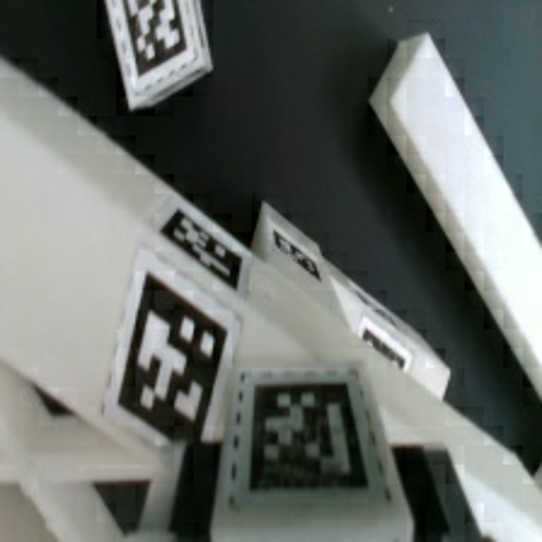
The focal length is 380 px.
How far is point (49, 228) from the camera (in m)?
0.08
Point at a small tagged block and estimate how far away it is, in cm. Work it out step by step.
Location: (163, 47)
Edges: (118, 55), (204, 39)
Size in pixels = sqrt((204 - 118)^2 + (55 - 39)^2) = 87 px
Physical size ≈ 3.2 cm
Depth = focal length * physical size / size in pixels = 380 * 3.2 / 87 = 14.0 cm
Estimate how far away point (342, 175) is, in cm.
18.5
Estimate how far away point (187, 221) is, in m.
0.10
